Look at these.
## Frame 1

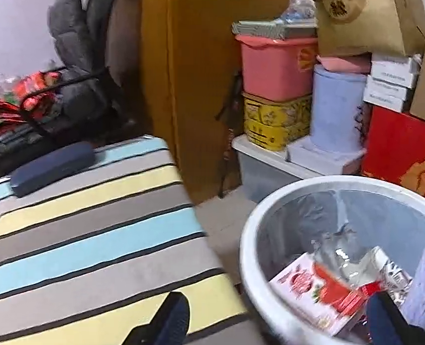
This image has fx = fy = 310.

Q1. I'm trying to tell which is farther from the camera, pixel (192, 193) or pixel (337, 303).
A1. pixel (192, 193)

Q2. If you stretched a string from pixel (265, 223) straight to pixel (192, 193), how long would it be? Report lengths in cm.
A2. 82.7

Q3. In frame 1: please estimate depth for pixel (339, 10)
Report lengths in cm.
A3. 65.1

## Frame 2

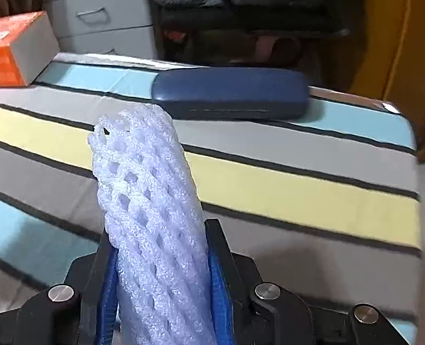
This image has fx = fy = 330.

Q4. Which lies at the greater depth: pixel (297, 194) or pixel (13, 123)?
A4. pixel (13, 123)

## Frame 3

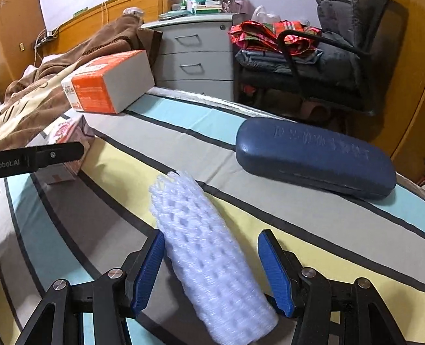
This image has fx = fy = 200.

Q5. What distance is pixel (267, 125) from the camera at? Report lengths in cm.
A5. 15.9

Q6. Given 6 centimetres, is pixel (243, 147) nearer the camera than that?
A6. No.

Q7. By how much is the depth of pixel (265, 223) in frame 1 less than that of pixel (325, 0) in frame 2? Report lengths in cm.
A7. 37.3

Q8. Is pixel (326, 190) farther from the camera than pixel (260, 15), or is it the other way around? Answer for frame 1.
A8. pixel (260, 15)

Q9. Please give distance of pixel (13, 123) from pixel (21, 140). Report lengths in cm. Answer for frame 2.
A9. 3.4

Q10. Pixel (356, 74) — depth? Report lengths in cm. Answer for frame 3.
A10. 43.5

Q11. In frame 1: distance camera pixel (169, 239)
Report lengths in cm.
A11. 29.1

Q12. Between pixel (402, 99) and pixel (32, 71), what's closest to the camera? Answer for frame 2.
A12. pixel (32, 71)

